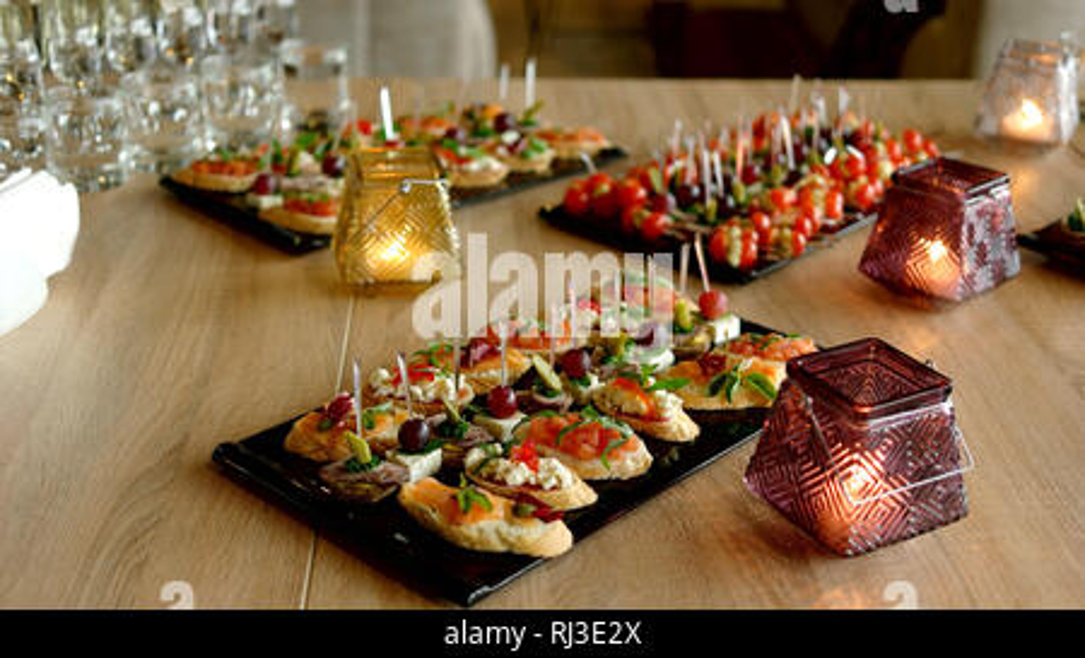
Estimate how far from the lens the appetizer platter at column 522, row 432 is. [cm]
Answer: ~95.5 centimeters.
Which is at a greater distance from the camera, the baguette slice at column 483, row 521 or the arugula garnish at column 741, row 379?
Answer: The arugula garnish.
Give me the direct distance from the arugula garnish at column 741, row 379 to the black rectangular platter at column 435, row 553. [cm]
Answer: ~21.8 centimeters.
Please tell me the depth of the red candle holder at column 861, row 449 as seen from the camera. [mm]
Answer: ~870 millimeters.
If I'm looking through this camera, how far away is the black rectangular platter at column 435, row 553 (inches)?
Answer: ~34.3 inches.
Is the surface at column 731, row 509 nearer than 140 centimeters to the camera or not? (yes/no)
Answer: Yes.
